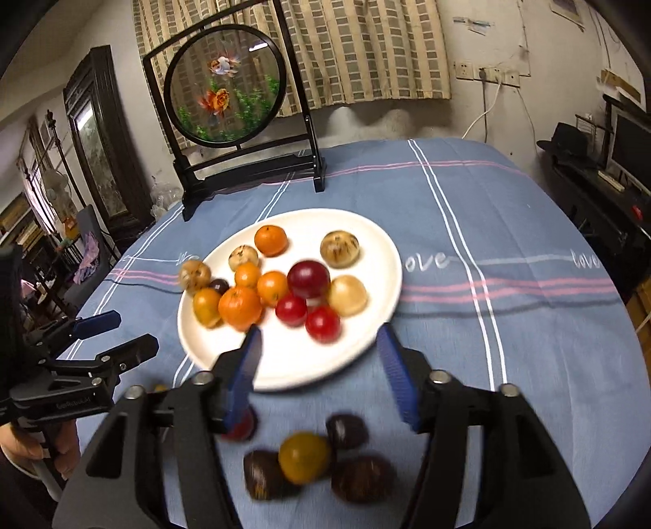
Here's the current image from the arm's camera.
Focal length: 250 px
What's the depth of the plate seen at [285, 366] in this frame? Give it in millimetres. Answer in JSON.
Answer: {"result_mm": 212}
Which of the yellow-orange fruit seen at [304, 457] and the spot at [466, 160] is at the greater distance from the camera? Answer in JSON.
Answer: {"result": "spot at [466, 160]"}
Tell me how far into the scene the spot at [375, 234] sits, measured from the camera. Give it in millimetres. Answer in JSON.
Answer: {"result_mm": 281}
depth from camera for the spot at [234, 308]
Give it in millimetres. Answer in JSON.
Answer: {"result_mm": 234}
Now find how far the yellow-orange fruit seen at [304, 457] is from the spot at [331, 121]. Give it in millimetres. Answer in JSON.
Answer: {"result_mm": 1167}
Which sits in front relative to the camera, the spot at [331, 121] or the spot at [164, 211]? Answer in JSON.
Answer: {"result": "spot at [331, 121]"}
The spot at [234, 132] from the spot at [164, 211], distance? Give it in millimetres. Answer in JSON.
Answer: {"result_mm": 1015}
